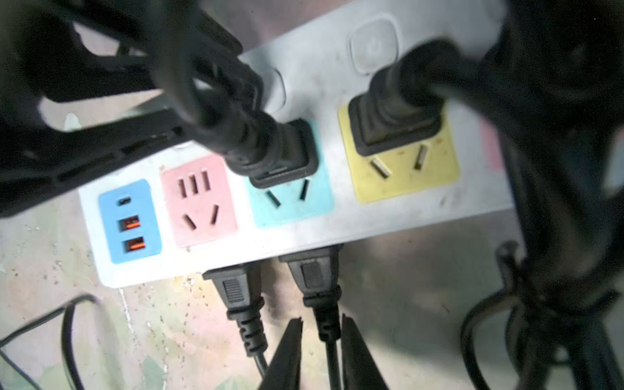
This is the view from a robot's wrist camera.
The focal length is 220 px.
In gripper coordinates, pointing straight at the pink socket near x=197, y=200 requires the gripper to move up.
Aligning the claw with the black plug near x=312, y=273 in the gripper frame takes 0.1 cm to the left and 2.1 cm up.
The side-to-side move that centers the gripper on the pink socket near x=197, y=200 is 5.3 cm to the left.
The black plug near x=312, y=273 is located 2.3 cm from the end effector's fingertips.
